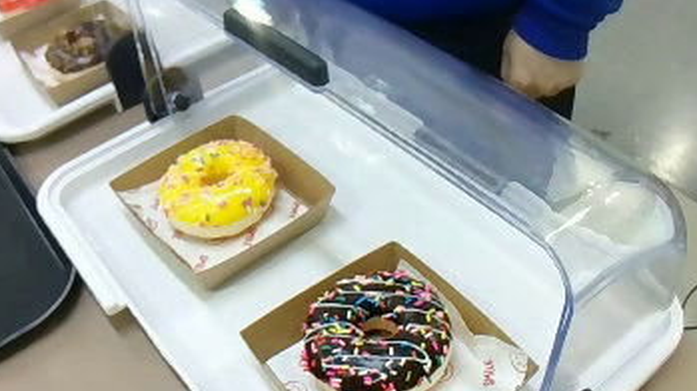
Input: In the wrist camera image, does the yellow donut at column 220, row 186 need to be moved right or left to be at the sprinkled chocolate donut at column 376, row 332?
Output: right
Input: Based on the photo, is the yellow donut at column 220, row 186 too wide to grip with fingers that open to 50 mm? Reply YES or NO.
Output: YES
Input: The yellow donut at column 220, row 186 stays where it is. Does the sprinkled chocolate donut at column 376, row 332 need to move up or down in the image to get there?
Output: up
